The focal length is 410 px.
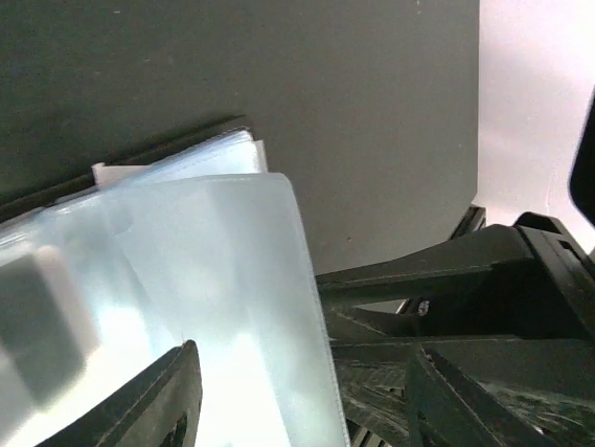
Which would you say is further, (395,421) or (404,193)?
(404,193)

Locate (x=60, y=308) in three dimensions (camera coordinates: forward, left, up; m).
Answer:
(0.095, 0.055, -0.020)

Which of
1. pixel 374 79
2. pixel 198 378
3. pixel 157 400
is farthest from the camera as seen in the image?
pixel 374 79

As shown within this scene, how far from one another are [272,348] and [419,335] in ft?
0.228

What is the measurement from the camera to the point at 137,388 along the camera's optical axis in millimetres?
69

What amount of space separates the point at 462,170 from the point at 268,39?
389 mm

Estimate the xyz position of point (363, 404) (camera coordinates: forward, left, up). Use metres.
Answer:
(0.118, -0.019, -0.053)

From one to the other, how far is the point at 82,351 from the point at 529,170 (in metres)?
0.649

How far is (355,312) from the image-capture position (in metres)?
0.147

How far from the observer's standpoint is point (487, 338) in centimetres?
11.2

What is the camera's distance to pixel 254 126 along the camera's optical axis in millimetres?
163

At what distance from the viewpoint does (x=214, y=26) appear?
5.56 inches

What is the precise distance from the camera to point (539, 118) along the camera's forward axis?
0.571 meters

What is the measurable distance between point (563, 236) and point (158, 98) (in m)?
0.150

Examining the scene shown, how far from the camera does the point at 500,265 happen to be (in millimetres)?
132

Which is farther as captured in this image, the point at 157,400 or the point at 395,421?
the point at 395,421

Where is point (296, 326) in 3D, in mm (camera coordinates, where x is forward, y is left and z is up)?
(112, 0, -28)

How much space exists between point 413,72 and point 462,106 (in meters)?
0.179

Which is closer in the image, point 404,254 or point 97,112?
point 97,112

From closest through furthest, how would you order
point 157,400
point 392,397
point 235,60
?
1. point 157,400
2. point 392,397
3. point 235,60

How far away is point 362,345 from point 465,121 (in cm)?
44.7

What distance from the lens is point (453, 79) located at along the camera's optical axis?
0.425 m

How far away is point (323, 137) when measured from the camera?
8.22 inches
